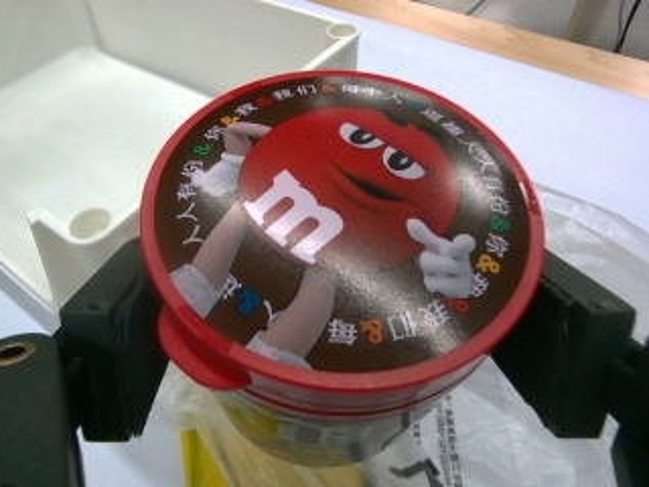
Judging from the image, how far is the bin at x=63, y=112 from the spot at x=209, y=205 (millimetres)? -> 347 mm
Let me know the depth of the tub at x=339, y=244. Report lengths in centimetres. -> 7.4 cm
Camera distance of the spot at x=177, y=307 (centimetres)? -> 6.7 cm
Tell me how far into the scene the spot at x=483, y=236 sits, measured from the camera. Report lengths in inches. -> 3.0 in
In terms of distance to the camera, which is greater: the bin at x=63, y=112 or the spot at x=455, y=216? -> the bin at x=63, y=112
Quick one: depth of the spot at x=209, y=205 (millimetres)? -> 77 mm
